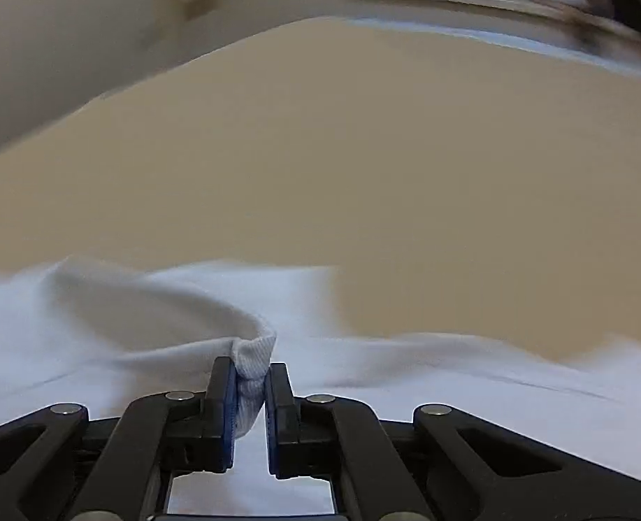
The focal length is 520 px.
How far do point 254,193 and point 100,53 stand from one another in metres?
1.603

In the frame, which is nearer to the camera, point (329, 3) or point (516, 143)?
point (516, 143)

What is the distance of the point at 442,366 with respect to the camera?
0.253 m

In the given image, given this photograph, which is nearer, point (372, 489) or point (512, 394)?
point (372, 489)

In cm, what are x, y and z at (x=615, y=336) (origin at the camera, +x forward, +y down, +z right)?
(32.1, 5.3, 20.7)

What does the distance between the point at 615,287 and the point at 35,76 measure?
1741 mm

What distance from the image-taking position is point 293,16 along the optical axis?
6.303 feet

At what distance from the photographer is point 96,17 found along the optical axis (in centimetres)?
162.2

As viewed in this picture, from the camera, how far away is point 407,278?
37.0 centimetres

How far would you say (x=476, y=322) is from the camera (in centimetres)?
33.3

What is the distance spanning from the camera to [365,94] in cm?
67.0

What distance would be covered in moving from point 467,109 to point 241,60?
382mm

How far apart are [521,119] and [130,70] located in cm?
168.4

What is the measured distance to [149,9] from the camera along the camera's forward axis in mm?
1825

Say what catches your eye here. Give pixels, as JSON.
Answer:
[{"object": "shirt", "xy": [145, 334]}]

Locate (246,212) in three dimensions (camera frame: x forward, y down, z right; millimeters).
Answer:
(438, -40, -62)

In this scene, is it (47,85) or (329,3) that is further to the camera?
(329,3)

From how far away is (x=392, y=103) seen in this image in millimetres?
650
